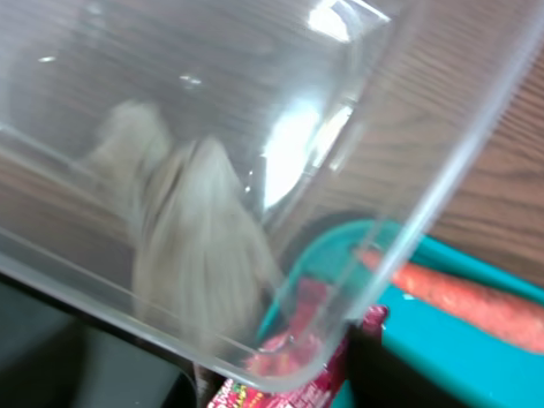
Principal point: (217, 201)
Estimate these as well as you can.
Assuming camera axes x right, y down, z forward, what's the position vector of the carrot with respect to the gripper fingertips, in m?
[0.169, 0.033, 0.114]
